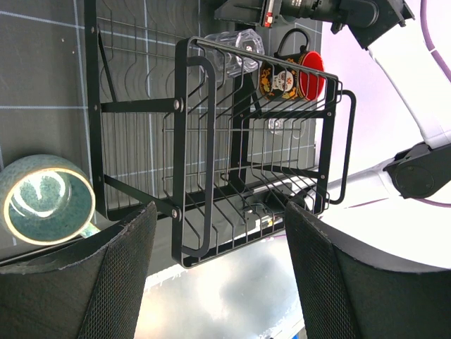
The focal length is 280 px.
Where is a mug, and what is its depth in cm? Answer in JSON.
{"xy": [47, 198], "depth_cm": 37.0}
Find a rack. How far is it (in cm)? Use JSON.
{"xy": [152, 147], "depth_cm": 48.6}
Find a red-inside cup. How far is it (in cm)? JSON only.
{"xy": [309, 87], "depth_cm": 59.0}
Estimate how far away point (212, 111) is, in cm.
21.9
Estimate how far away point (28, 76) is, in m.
0.349
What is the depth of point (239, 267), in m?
0.707
